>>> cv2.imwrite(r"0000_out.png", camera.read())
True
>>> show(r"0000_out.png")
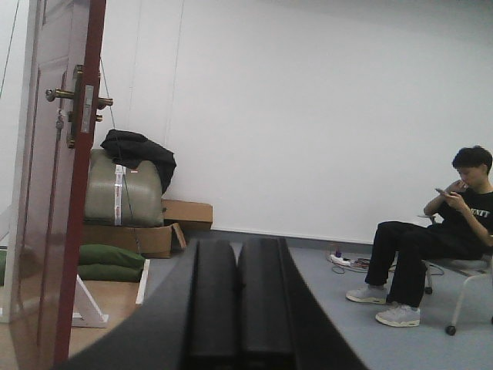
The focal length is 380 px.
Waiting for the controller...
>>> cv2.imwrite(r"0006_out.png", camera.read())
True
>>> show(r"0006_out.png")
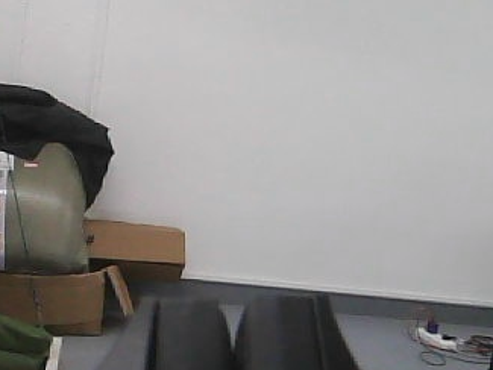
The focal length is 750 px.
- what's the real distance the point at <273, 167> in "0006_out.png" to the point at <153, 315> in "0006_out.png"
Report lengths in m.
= 3.52
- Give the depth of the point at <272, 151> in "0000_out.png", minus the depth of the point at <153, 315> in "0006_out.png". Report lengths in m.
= 3.53
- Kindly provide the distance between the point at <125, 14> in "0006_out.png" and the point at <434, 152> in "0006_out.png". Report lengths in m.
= 1.65
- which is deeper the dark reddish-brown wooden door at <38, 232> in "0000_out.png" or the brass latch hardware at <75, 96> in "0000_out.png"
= dark reddish-brown wooden door
